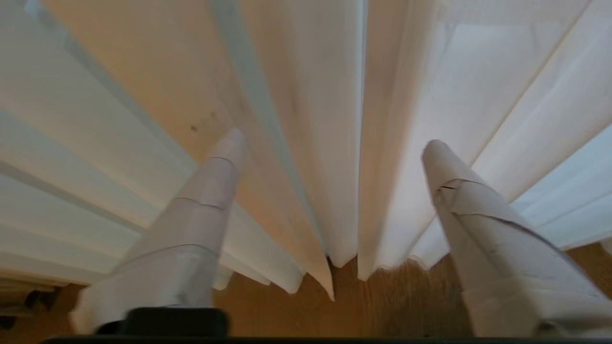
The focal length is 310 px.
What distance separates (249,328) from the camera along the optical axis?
120.5 cm

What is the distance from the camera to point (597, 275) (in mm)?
1091
